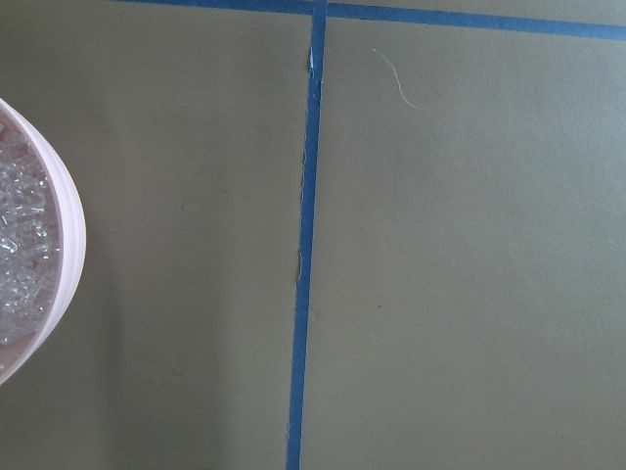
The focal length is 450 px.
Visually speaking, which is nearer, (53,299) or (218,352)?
(53,299)

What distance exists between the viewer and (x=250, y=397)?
34.5cm

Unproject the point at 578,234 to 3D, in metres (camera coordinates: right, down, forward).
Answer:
(0.205, 0.001, 0.351)

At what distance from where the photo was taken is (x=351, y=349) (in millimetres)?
347

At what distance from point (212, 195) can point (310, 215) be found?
0.244ft

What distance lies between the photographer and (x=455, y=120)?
342 mm

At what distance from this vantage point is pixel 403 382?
1.149ft

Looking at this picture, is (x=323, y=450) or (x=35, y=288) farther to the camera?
(x=323, y=450)

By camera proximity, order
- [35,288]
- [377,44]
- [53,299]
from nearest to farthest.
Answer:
[53,299]
[35,288]
[377,44]

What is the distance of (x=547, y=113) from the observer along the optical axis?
345 mm

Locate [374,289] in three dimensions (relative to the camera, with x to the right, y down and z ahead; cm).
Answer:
(4.6, 4.3, 34.6)

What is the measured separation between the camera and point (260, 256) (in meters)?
0.341

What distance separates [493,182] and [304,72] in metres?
0.165

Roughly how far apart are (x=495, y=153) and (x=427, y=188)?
5.8 cm

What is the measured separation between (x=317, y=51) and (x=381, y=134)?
0.078 metres

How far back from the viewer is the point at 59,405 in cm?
33.9

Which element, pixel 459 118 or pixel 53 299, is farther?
pixel 459 118

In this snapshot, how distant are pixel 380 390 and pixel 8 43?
0.377 meters

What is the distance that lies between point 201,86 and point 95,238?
0.137 metres

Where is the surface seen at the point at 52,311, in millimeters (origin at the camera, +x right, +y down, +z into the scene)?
(-141, 42, 243)

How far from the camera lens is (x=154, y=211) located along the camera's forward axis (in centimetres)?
33.5

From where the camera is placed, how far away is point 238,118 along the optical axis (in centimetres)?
33.5

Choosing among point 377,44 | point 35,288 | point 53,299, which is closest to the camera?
point 53,299
